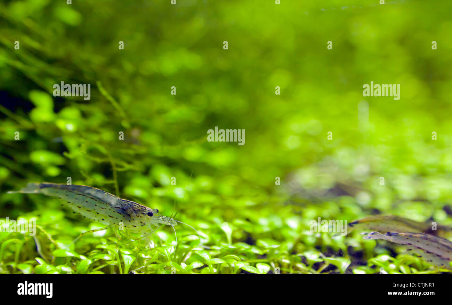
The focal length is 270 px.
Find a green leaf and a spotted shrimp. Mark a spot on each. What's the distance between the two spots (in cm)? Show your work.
Green leaf: at (64, 253), depth ≈ 6.0 cm
Spotted shrimp: at (104, 207), depth ≈ 6.4 cm
Difference in the image plane ≈ 1.2 cm
Depth difference = 6.4 - 6.0 = 0.4 cm
Distance = √(difference in the image plane² + depth difference²) = √(1.2² + 0.4²) = 1.3 cm
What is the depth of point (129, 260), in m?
0.060
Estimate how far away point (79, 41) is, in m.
0.088
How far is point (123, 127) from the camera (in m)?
0.088
